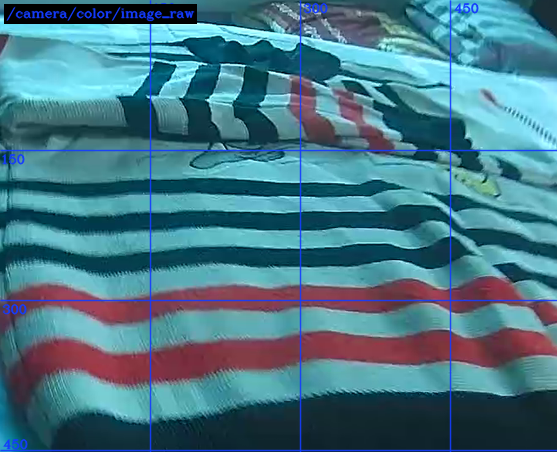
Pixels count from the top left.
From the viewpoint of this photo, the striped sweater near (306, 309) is 26.1 centimetres away.
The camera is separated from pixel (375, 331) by 25.7 centimetres.
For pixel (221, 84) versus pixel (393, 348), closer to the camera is pixel (393, 348).
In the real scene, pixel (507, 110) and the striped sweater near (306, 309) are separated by 43.6 centimetres, point to point.
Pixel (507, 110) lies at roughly 60.2 centimetres from the camera.
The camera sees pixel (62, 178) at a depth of 32.6 centimetres.
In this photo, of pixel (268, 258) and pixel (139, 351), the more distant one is pixel (268, 258).
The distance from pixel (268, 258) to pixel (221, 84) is 21.2 centimetres.
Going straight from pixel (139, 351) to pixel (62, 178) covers 14.3 centimetres.
